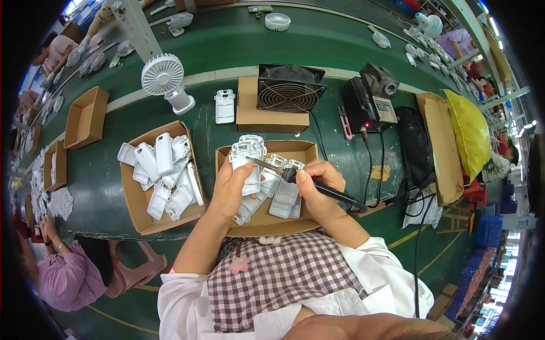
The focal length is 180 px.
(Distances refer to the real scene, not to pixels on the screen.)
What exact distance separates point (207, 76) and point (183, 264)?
0.472 metres

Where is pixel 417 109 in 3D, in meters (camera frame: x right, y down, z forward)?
(0.607, -0.282, 0.521)

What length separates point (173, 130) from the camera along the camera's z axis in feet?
1.120

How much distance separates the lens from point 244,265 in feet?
0.826

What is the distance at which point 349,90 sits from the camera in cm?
43.3

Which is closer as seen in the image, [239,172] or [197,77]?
[239,172]

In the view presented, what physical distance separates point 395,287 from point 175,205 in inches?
18.36

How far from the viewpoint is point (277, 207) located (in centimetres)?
38.7

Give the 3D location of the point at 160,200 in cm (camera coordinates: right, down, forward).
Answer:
(-28.1, 6.2, 35.7)

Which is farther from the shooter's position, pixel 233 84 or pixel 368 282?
pixel 233 84

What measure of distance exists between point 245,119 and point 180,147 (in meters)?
0.161

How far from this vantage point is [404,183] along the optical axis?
1.550ft

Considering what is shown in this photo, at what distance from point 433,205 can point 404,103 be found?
132.1cm

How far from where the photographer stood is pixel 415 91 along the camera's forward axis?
538 millimetres

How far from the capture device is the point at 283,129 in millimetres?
420

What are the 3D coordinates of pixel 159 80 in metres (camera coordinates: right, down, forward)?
(-0.221, -0.181, 0.243)

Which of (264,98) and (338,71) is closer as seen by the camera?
(264,98)

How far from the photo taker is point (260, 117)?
36.8 cm

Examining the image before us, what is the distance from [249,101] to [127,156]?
0.323m

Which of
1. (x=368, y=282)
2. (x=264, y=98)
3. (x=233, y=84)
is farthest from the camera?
(x=233, y=84)

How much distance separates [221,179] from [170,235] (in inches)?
9.72

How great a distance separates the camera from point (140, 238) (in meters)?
0.350

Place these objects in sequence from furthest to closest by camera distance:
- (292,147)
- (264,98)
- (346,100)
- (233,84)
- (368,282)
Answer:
(346,100)
(233,84)
(292,147)
(264,98)
(368,282)
